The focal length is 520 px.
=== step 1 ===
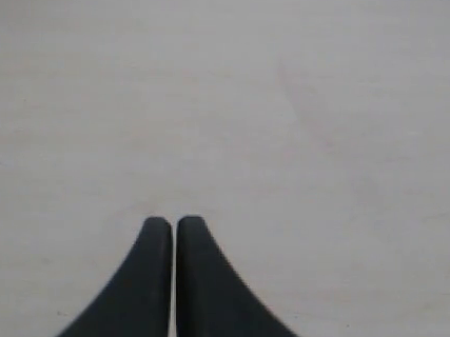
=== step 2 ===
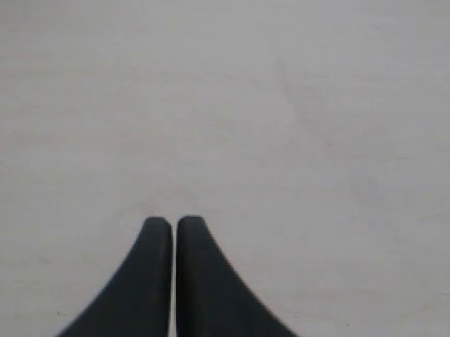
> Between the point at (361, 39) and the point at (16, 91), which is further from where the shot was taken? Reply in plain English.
The point at (361, 39) is the farther one.
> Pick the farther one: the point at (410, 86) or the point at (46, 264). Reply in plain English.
The point at (410, 86), it's more distant.
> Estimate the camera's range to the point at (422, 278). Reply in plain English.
The camera is 32 centimetres from the point at (422, 278).
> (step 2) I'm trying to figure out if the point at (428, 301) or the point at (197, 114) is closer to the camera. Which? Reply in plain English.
I'd say the point at (428, 301).
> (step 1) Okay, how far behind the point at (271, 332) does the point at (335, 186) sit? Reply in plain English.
The point at (335, 186) sits 29 centimetres further back.
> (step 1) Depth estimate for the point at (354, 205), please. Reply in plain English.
Looks like 36 centimetres.
